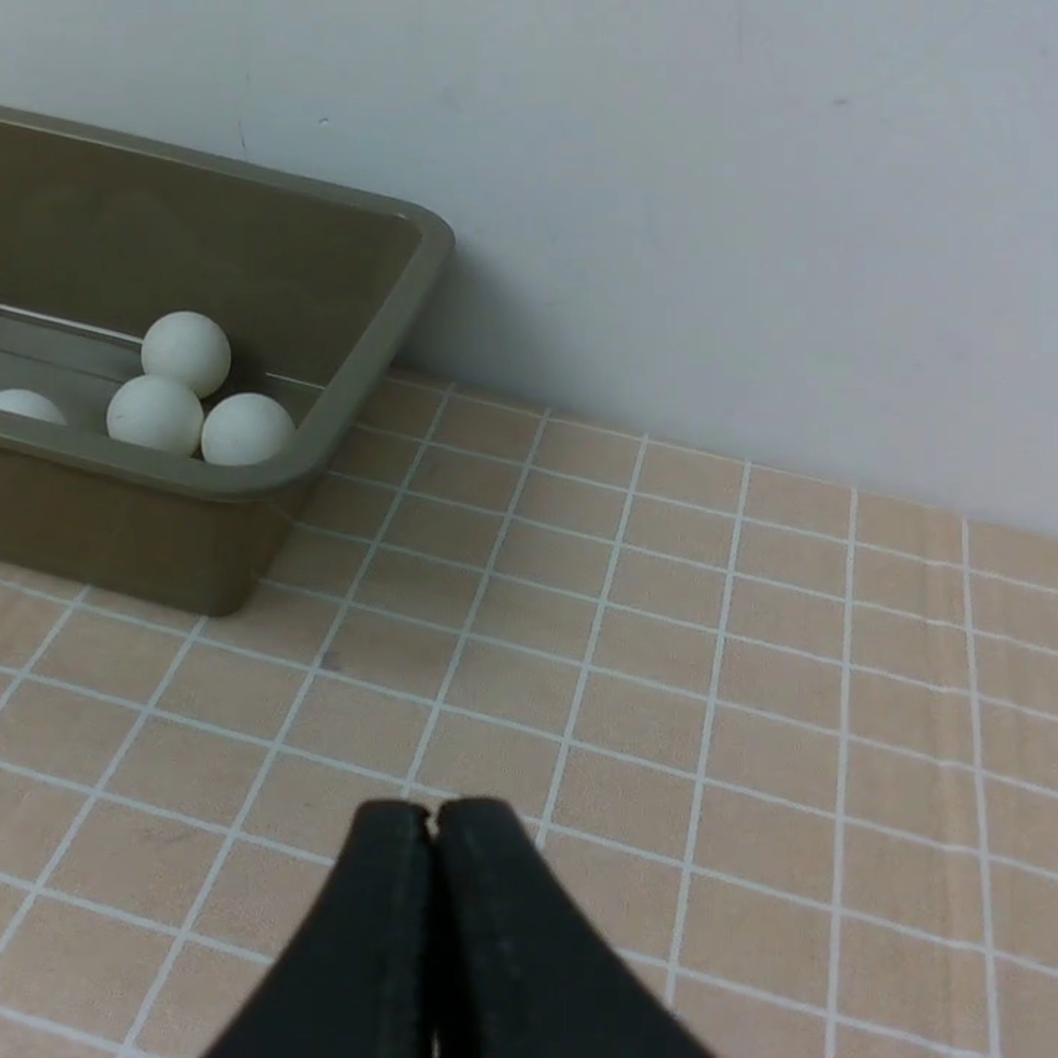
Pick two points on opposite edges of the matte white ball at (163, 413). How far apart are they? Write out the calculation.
True size: about 3.8 cm
Edge pixels: (112, 401), (202, 423)
Size in pixels = sqrt((202 - 112)^2 + (423 - 401)^2) = 93 px
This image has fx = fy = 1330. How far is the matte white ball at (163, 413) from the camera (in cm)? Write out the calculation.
Distance = focal length * true size / size in pixels = 1330 * 3.8 / 93 = 54.3 cm
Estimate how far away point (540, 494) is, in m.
0.584
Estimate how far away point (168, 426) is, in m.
0.560
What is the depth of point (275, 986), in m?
0.085
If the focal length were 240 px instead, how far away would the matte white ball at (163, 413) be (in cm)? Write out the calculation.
Distance = focal length * true size / size in pixels = 240 * 3.8 / 93 = 9.8 cm
